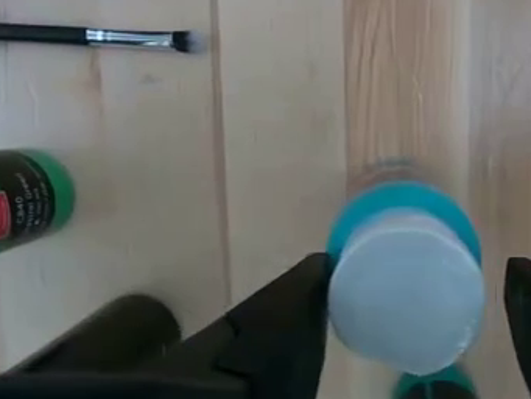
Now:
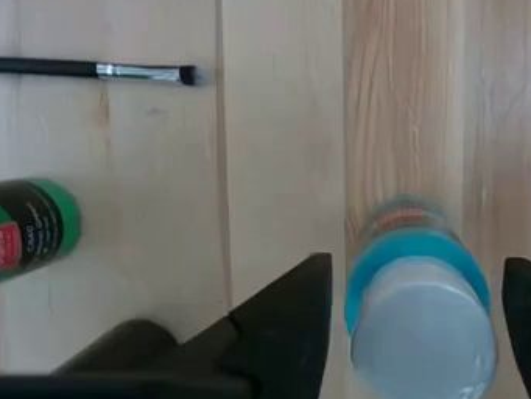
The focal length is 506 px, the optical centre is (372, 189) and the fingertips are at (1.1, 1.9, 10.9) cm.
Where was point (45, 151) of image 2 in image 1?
[35, 121]
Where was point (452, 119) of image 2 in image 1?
[457, 85]
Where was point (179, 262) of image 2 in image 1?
[176, 236]
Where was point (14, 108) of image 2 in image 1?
[3, 76]
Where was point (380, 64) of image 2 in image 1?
[382, 28]
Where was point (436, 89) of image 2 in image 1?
[441, 54]
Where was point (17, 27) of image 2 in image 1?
out of view
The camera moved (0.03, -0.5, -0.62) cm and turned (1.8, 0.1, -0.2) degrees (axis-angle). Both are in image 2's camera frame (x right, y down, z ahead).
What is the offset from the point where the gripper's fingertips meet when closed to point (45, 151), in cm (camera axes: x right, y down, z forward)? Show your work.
Same point in image 1: (35, 121)
Lens distortion: small
Without the rotation = (35, 121) rotated by (-1.8, -0.1, 0.2) degrees = (35, 136)
Shift in y = 136 - 151 = -15 px
Pixels from centre = 136 - 189 = -53 px
Depth = (focal length × move down - pixels from centre × move ahead) / shift = (506 × (-0.5) - (-53) × (-0.62)) / (-15) = (-253 - 32.86) / (-15) = -285.86 / (-15) = 19.1 cm
Right of the camera = (x - centre x) × depth / focal length = (45 - 372) × 19.1 / 506 = -12.3 cm
Down from the camera = (y - centre y) × depth / focal length = (151 - 189) × 19.1 / 506 = -1.4 cm
From the fingertips = (right, down, depth) - fingertips = (-12.3, -1.4, 19.1) - (1.1, 1.9, 10.9) = (-13.4, -3.3, 8.2) cm
If I closed now, would that point be between the fingertips? no
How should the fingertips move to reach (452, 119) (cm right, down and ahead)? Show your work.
Same point in image 1: (457, 85)
Lens distortion: small
Without the rotation = (457, 85) rotated by (-1.8, -0.1, 0.2) degrees = (456, 102)
Shift in y = 102 - 119 = -17 px
Pixels from centre = 102 - 189 = -87 px
Depth = (focal length × move down - pixels from centre × move ahead) / shift = (506 × (-0.5) - (-87) × (-0.62)) / (-17) = (-253 - 53.94) / (-17) = -306.94 / (-17) = 18.1 cm
Right of the camera = (x - centre x) × depth / focal length = (452 - 372) × 18.1 / 506 = 2.9 cm
Down from the camera = (y - centre y) × depth / focal length = (119 - 189) × 18.1 / 506 = -2.5 cm
From the fingertips = (right, down, depth) - fingertips = (2.9, -2.5, 18.1) - (1.1, 1.9, 10.9) = (1.8, -4.4, 7.2) cm
If I closed now, would that point be between the fingertips? no
